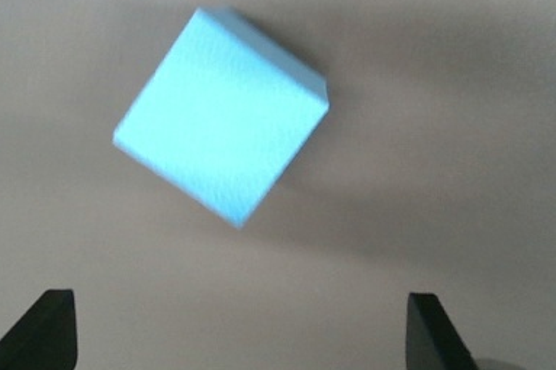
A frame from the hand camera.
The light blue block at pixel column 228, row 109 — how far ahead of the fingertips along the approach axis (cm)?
4.9
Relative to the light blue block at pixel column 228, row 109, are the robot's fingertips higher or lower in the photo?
lower
